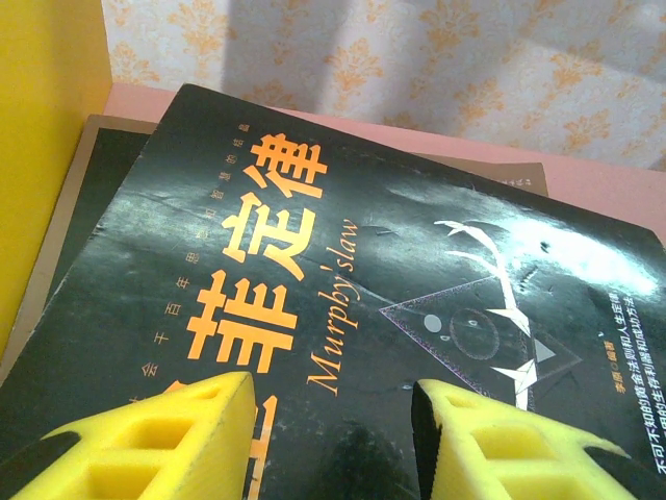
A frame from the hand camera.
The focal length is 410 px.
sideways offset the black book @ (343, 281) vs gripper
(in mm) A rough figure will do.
right 3mm
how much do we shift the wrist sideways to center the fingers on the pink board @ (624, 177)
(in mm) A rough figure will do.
right 199mm
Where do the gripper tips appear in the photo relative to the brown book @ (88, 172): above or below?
below
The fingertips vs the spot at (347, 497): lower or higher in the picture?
higher
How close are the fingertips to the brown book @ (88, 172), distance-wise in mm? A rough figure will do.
approx. 118mm
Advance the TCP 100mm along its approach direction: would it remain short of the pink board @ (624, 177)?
yes
